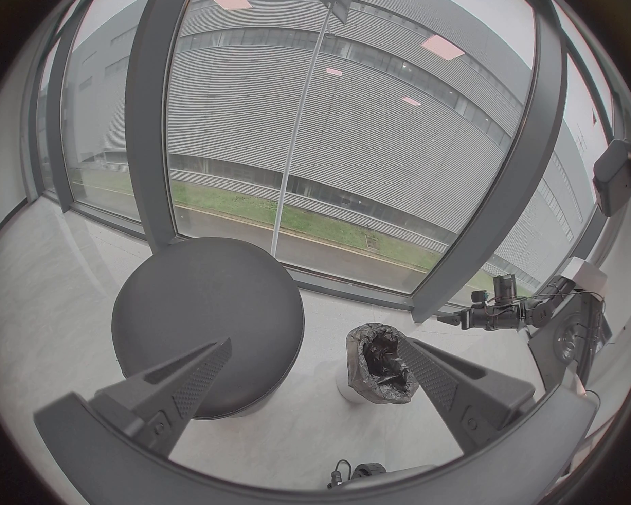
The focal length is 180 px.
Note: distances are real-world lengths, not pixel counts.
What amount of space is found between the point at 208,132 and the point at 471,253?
1.21 meters

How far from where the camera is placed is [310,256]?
86.8cm

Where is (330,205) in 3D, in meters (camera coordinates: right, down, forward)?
(0.060, -0.193, 0.703)

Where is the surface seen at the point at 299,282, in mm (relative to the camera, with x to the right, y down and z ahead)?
(-80, 150, 861)

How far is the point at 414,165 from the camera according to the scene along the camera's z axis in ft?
1.87

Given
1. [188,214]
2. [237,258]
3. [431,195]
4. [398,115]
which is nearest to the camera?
[237,258]

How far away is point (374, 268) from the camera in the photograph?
0.88m

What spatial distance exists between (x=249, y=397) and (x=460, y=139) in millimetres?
916

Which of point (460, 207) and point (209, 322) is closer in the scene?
point (209, 322)

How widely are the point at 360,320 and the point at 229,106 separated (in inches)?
42.00

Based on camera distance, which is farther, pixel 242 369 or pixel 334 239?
pixel 334 239

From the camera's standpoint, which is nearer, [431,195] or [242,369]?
[242,369]

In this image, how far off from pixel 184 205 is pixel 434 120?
3.737 ft

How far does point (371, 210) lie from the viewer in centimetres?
70.0

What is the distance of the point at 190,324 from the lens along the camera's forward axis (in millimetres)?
195

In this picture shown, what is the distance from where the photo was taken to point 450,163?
0.54 meters

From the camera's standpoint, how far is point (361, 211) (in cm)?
70.5

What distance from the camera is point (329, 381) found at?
1.849 ft

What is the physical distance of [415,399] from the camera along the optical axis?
0.55 meters

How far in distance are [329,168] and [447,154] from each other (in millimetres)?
465

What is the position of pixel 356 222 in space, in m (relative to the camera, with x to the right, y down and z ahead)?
(0.175, -0.130, 0.738)

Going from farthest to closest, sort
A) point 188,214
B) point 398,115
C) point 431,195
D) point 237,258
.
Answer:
point 188,214 > point 431,195 > point 398,115 > point 237,258

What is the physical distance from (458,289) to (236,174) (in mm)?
1125
